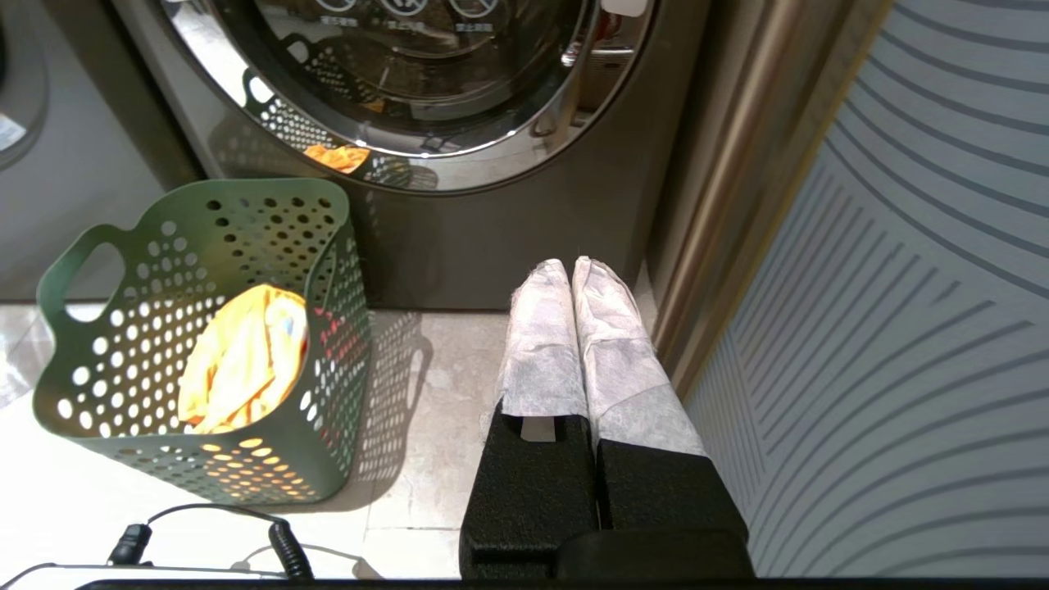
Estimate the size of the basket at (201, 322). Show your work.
Actual size: about 39.9 cm
Edge pixels: (201, 182), (201, 496)
Size in the image = 496 - 182 = 314 px
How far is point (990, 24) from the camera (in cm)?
18.3
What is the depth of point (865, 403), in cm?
25.4
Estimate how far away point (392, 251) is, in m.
0.812
